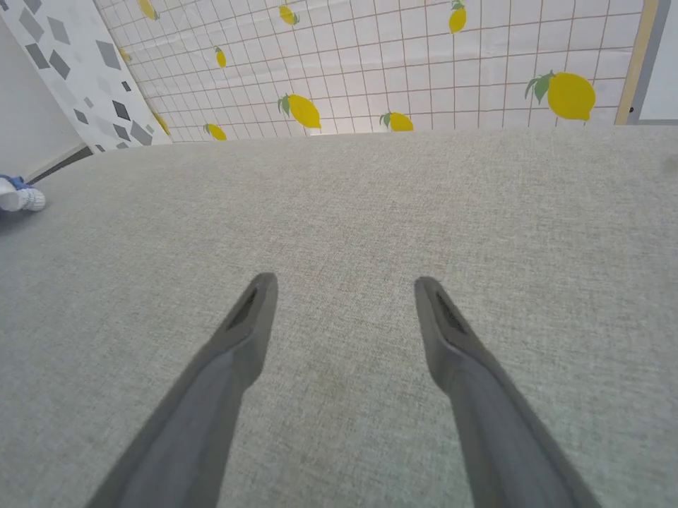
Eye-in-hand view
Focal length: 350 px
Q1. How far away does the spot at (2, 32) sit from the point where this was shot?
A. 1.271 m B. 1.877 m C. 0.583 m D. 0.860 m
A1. A.

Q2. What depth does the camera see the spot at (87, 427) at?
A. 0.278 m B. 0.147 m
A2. B.

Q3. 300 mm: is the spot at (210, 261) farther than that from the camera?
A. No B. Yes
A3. A.

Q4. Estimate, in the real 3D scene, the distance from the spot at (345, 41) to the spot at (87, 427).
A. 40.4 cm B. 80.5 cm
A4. B.

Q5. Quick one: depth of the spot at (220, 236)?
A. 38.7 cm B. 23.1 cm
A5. B.

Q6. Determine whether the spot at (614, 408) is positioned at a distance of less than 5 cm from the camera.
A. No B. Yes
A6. A.

